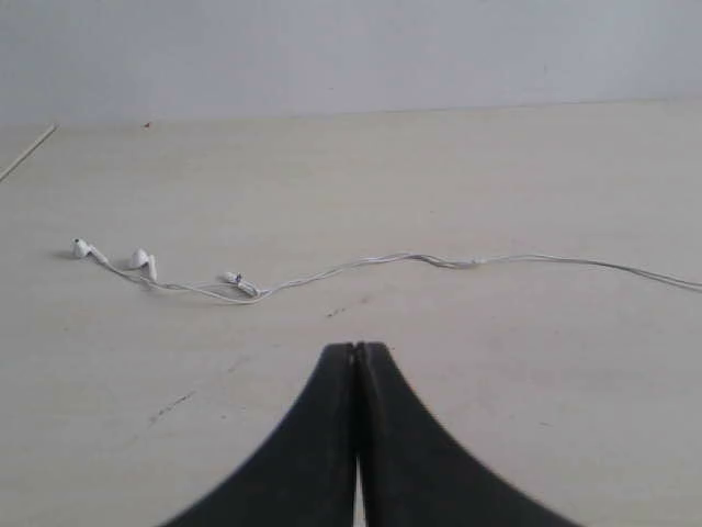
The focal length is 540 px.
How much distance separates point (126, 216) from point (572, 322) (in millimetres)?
398

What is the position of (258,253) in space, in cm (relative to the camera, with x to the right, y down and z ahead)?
(-7.7, 1.2, 45.6)

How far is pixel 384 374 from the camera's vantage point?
3.90 inches

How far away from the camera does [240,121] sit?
27.15 inches

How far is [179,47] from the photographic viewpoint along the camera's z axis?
63.4cm

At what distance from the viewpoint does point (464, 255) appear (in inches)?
17.30

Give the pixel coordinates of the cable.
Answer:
(362,262)

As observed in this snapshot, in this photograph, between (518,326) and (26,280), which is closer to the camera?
(518,326)

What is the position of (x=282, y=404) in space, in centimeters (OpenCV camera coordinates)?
(-4.1, 10.0, 32.9)

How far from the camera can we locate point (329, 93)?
66.8 cm

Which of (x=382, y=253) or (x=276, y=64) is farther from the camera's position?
(x=276, y=64)

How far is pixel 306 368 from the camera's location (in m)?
0.351

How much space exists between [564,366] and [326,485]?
1.022 feet

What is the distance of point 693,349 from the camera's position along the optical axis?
347 mm

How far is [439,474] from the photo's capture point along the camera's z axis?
0.226 feet

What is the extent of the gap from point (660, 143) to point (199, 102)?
0.530 m

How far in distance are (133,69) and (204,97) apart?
8.6 cm

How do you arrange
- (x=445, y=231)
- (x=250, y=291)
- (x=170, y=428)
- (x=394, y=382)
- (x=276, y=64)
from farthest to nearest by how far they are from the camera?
(x=276, y=64) > (x=445, y=231) > (x=250, y=291) > (x=170, y=428) > (x=394, y=382)
